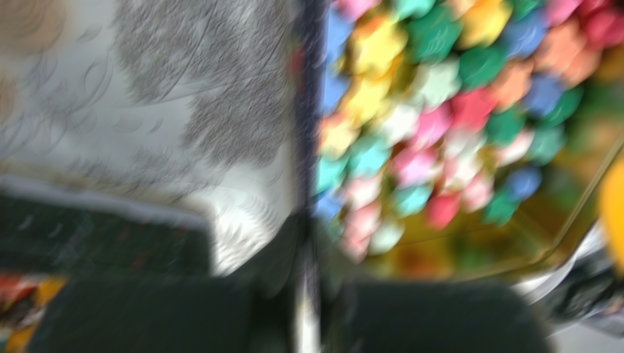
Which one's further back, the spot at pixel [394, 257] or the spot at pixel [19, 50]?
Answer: The spot at pixel [394, 257].
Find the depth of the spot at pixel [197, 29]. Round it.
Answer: 13 centimeters.
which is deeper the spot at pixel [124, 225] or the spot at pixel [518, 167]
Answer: The spot at pixel [518, 167].
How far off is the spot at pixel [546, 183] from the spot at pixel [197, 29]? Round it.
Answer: 22 centimeters.
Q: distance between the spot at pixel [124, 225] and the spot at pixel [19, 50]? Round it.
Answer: 8 centimeters.
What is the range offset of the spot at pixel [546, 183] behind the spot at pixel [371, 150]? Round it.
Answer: 4 centimeters.
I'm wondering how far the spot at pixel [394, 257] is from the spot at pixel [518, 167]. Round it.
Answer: 10 centimeters.
